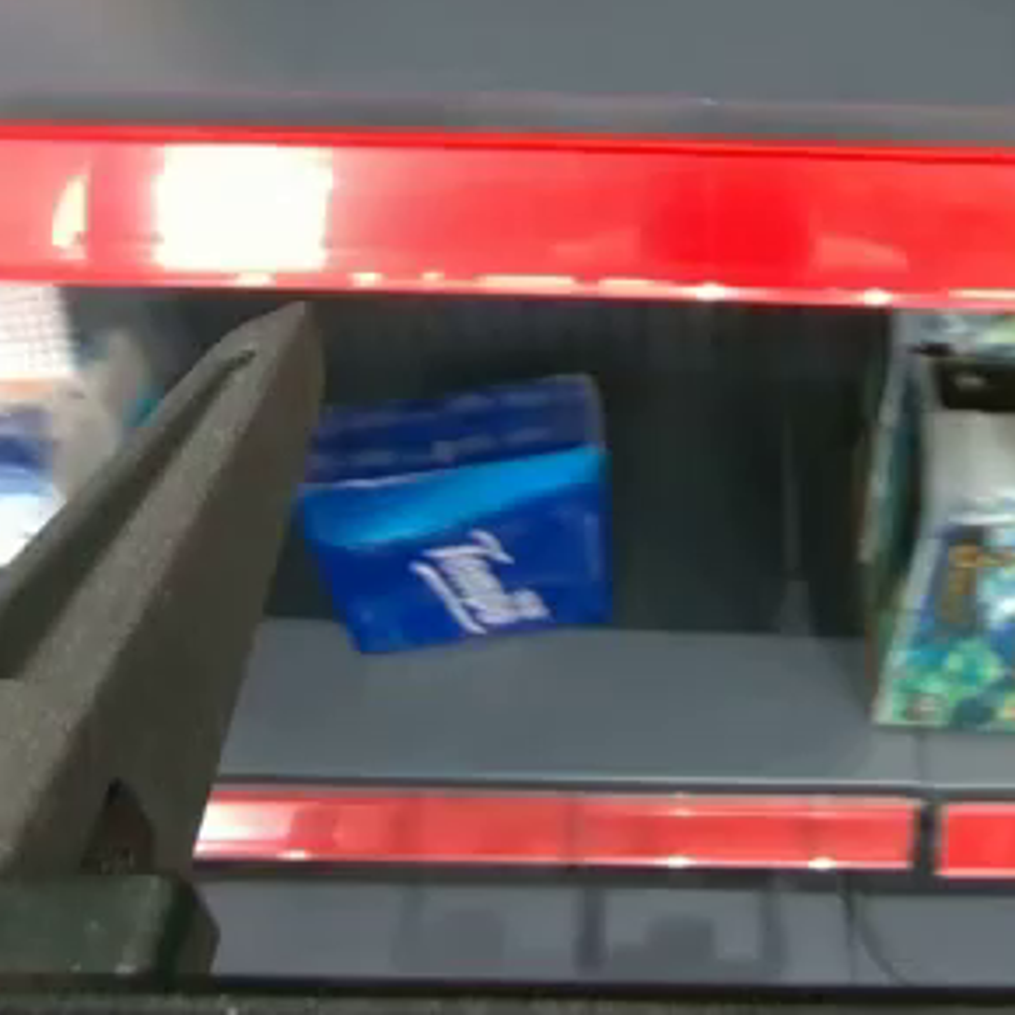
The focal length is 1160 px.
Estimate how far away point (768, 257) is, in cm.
27.9
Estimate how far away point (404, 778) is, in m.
0.60
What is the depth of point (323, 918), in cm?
91.5
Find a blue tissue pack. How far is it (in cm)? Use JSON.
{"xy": [453, 488], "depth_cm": 54.8}
